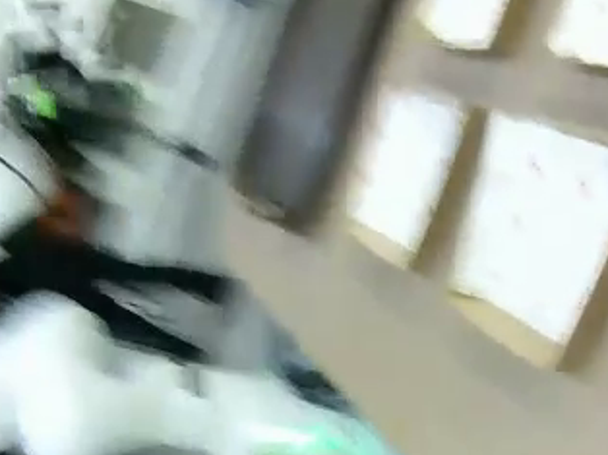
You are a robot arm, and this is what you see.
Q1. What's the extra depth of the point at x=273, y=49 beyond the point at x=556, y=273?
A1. The extra depth of the point at x=273, y=49 over the point at x=556, y=273 is 57.5 centimeters.

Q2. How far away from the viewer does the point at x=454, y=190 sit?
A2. Seen from the camera, the point at x=454, y=190 lies at a depth of 56.3 centimeters.

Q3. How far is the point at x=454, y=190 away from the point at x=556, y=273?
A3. Straight-line distance, the point at x=454, y=190 to the point at x=556, y=273: 13.6 centimeters.

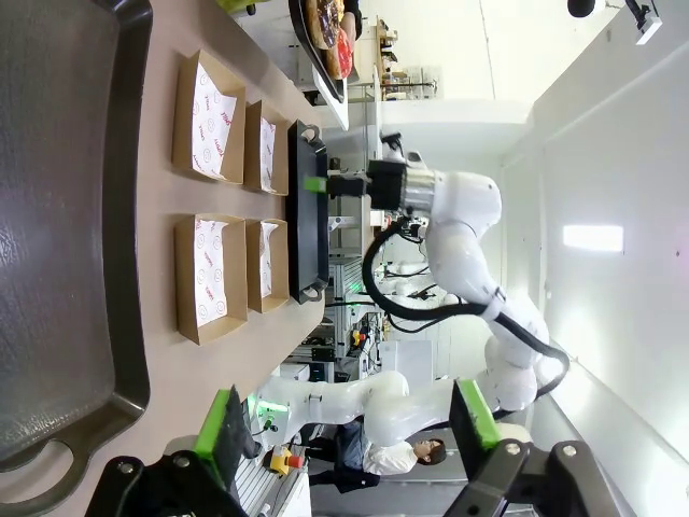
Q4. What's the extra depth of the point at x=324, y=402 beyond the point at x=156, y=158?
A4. The extra depth of the point at x=324, y=402 over the point at x=156, y=158 is 60.5 centimeters.

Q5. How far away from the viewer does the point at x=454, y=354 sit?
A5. Seen from the camera, the point at x=454, y=354 lies at a depth of 392.6 centimeters.

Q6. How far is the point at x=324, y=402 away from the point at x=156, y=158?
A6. Straight-line distance, the point at x=324, y=402 to the point at x=156, y=158: 77.7 centimeters.

